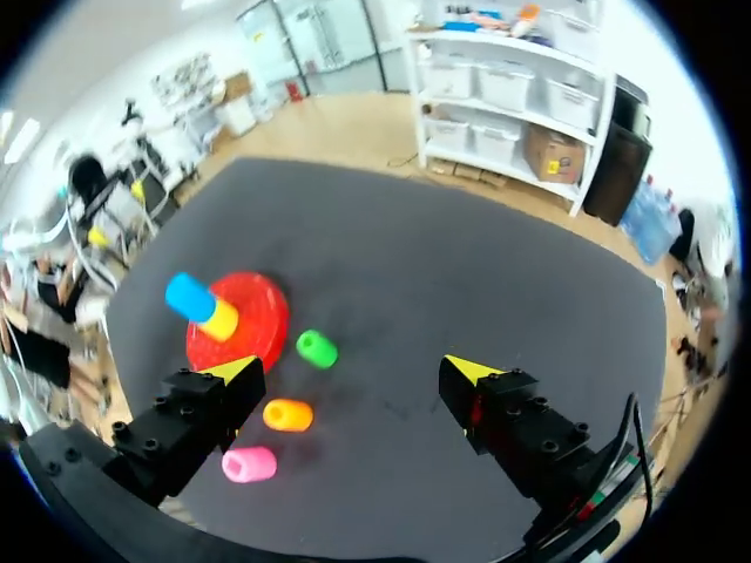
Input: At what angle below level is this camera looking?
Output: 58 deg
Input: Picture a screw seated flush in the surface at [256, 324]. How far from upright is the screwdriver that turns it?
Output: 3 deg
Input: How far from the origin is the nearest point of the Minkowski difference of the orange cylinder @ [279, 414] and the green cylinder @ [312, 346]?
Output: 1.7 inches
